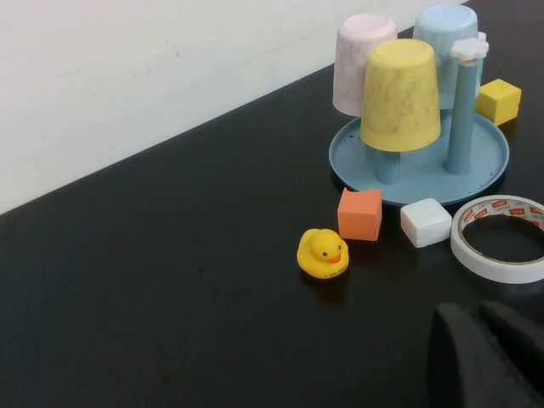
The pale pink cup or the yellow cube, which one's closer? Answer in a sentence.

It looks like the pale pink cup is nearer.

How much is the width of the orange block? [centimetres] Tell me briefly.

3.9 centimetres or so.

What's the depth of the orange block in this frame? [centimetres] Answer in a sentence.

Its depth is about 47.2 centimetres.

